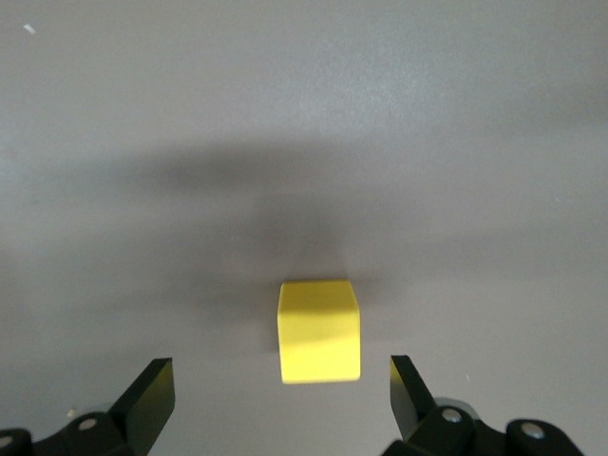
How much more must the gripper move forward for its fingers to be level with the yellow block? Round it.
Answer: 0.05 metres
Which way, and how far, should the hand shift sideways to be centered on the yellow block? Round it.
Answer: right by 0.02 metres
